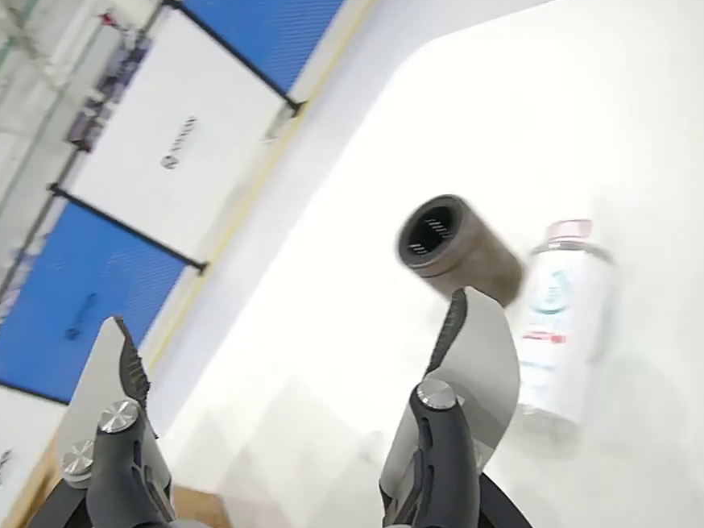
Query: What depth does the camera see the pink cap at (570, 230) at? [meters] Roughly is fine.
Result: 0.20
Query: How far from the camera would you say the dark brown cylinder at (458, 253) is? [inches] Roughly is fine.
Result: 9
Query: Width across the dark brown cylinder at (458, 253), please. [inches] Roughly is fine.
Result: 2
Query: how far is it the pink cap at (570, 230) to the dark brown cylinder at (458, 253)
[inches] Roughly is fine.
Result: 2
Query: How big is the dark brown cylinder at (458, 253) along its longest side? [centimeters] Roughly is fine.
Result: 9
